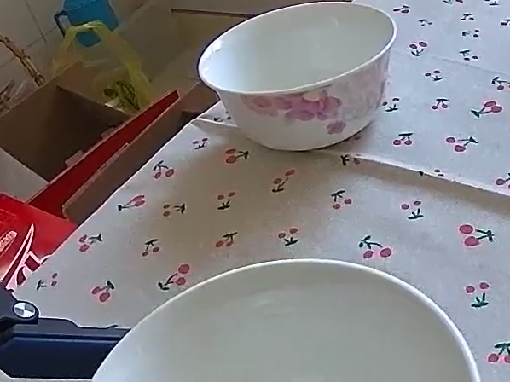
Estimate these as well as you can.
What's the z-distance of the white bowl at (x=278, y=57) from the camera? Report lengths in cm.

about 37.6 cm

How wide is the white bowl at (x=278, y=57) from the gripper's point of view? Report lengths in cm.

about 8.8 cm

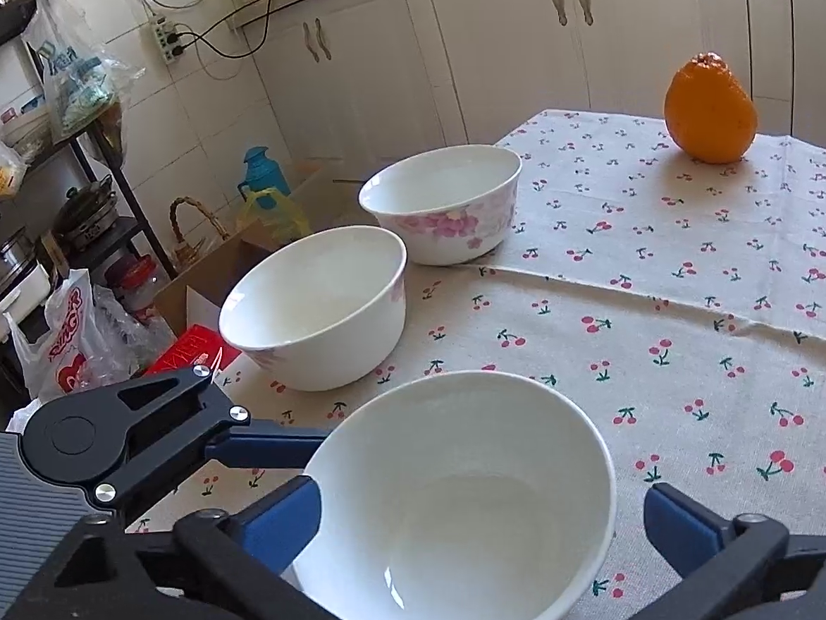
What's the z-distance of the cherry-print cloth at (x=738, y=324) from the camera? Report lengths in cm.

about 25.8 cm

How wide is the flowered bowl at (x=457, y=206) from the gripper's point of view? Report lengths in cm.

about 8.7 cm

